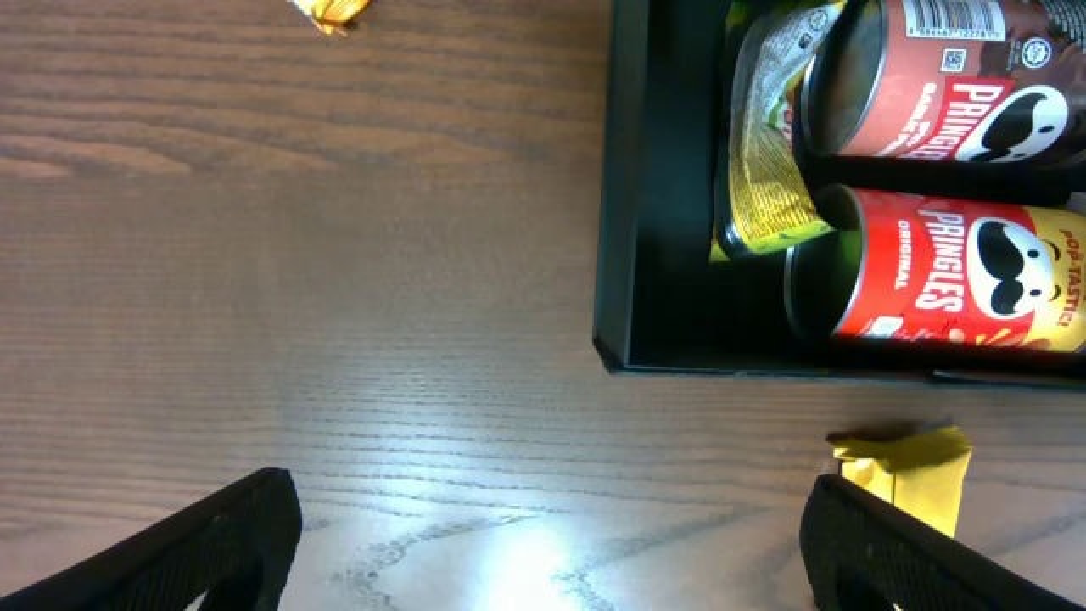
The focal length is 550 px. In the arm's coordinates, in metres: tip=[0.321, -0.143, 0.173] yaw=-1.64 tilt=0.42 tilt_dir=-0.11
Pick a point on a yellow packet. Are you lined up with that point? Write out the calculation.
Yellow packet: pixel (906, 469)
Spot straight below the gripper: (539, 359)
Gap right in the image ≈ 0.173 m
Gap up in the image ≈ -0.047 m
Image right, in the arm's axes = (cos(yaw), sin(yaw)) = (cos(-1.64), sin(-1.64)) = (-0.069, -0.998)
Image up, in the arm's axes = (-sin(yaw), cos(yaw)) = (0.998, -0.069)
Move = gap right × image right + gap up × image up = 0.173 × (-0.069, -0.998) + (-0.047) × (0.998, -0.069) = (-0.059, -0.169) m
Goal = tip + move = (0.321, -0.143) + (-0.059, -0.169) = (0.262, -0.312) m
Length of the move = √((-0.059)² + (-0.169)²) = 0.179 m
Lined up (within 0.02 m)? 0.179 ≥ 0.02, so no
